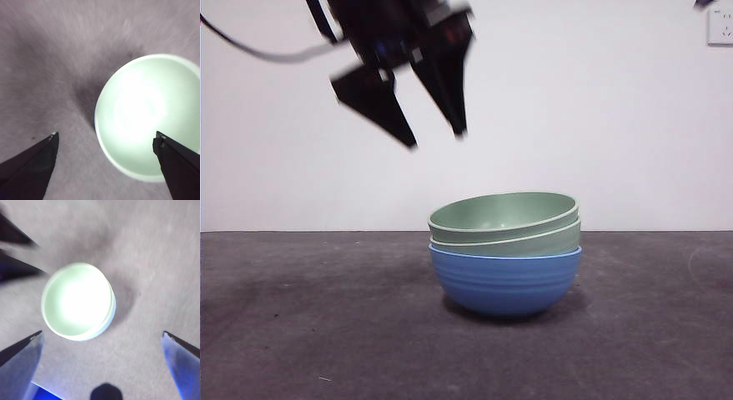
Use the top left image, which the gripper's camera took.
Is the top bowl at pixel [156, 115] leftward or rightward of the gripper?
It's right for the top bowl at pixel [156, 115].

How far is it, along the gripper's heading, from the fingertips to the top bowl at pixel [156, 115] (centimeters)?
Around 15cm to go.

